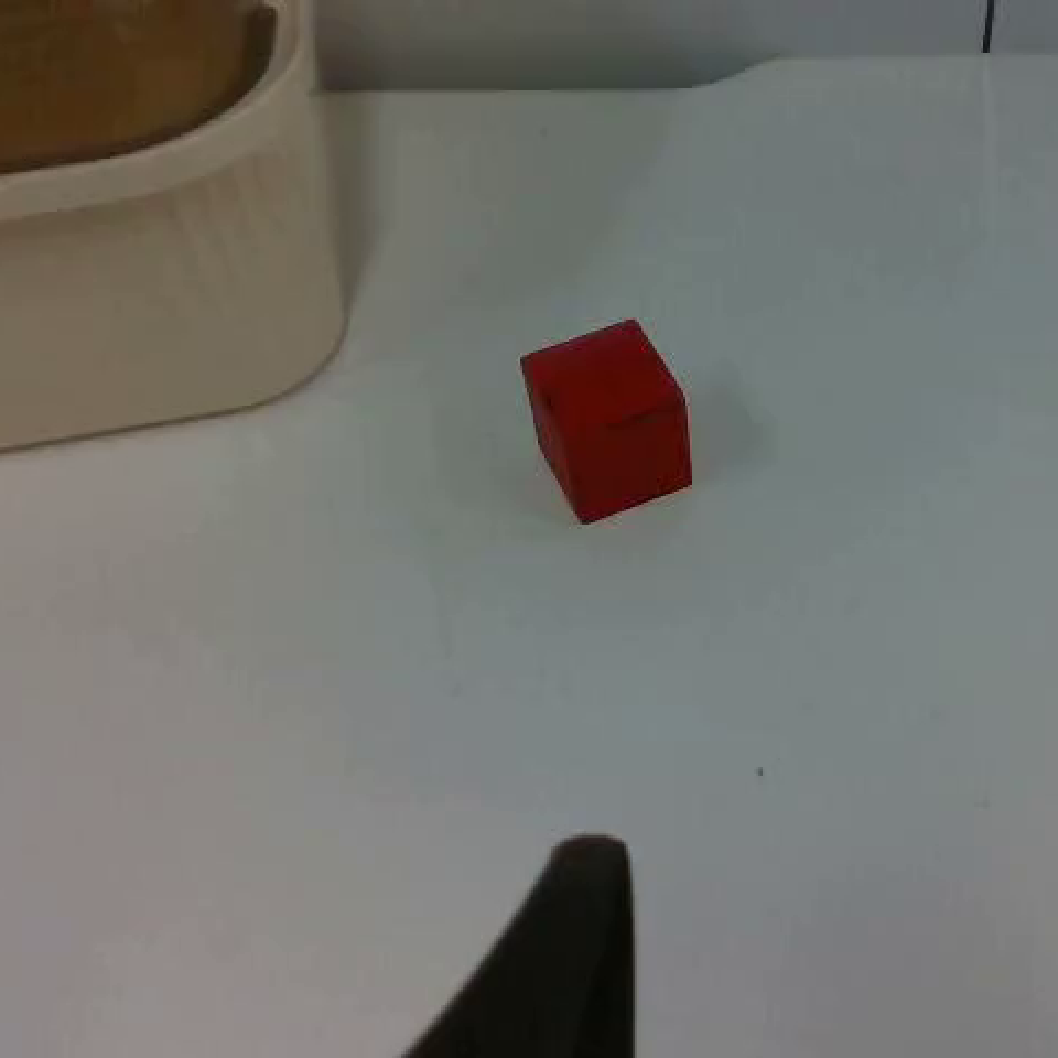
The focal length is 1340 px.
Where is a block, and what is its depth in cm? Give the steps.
Position in the image: (607, 397)
Opposite edges: (583, 338), (640, 503)
Size in pixels = √((640 - 583)² + (503 - 338)²) = 175 px
Physical size ≈ 6.6 cm
Depth = focal length × physical size / size in pixels = 1340 × 6.6 / 175 = 50.5 cm
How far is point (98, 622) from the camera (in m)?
0.496
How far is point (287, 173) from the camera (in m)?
0.510
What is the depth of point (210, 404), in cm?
56.0
